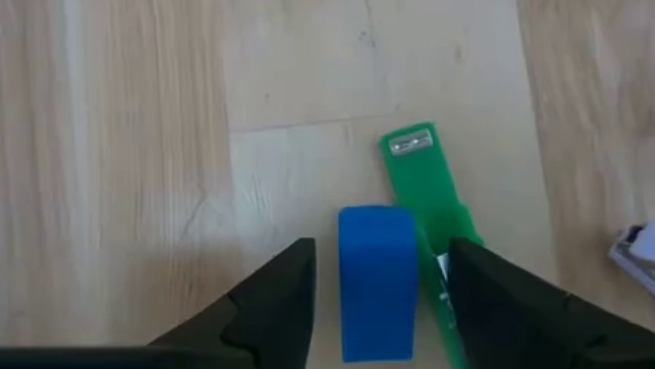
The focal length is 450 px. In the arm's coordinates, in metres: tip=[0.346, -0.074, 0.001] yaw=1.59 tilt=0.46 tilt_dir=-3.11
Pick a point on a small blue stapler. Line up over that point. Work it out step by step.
Small blue stapler: at (375, 281)
Going straight down, the gripper lands at: (385, 256)
Offset right in the picture ≈ -0.003 m
Offset up in the picture ≈ -0.006 m
Picture right, in the arm's axes = (cos(yaw), sin(yaw)) = (cos(1.59), sin(1.59)) = (-0.019, 1.000)
Picture up, in the arm's axes = (-sin(yaw), cos(yaw)) = (-1.000, -0.019)
Move = offset right · picture right + offset up · picture up = -0.003 · (-0.019, 1.000) + (-0.006) · (-1.000, -0.019) = (0.006, -0.003) m
Goal = tip + move = (0.346, -0.074) + (0.006, -0.003) = (0.352, -0.077) m
Length of the move = √(0.006² + (-0.003)²) = 0.007 m
Lined up before the move (within 0.02 m)? 0.007 < 0.02, so yes
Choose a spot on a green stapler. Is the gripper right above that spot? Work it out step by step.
Green stapler: at (429, 237)
Going straight down, the gripper lands at: (385, 256)
Offset right in the picture ≈ 0.013 m
Offset up in the picture ≈ 0.004 m
Picture right, in the arm's axes = (cos(yaw), sin(yaw)) = (cos(1.59), sin(1.59)) = (-0.019, 1.000)
Picture up, in the arm's axes = (-sin(yaw), cos(yaw)) = (-1.000, -0.019)
Move = offset right · picture right + offset up · picture up = 0.013 · (-0.019, 1.000) + 0.004 · (-1.000, -0.019) = (-0.004, 0.013) m
Goal = tip + move = (0.346, -0.074) + (-0.004, 0.013) = (0.342, -0.061) m
Length of the move = √((-0.004)² + 0.013²) = 0.014 m
Lined up (within 0.02 m)? 0.014 < 0.02, so yes
